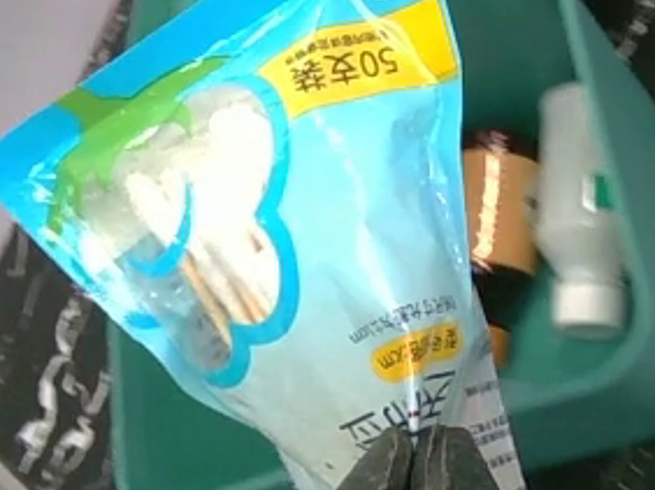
Input: Check whether the distance from the camera to point column 544, row 305 exceeds 72 centimeters.
Output: no
Input: camera to point column 470, row 326 distance pls
Output: The camera is 14.6 centimeters from point column 470, row 326.
Input: From this vantage point, how far off is point column 481, row 340?
Output: The camera is 14.9 centimeters from point column 481, row 340.
Input: Could you estimate how far point column 553, row 110 is from the camera?
Output: I'd say 37.5 centimeters.
Input: Tell me the distance from the viewpoint to point column 593, row 456.
Output: Somewhere near 36.5 centimeters.
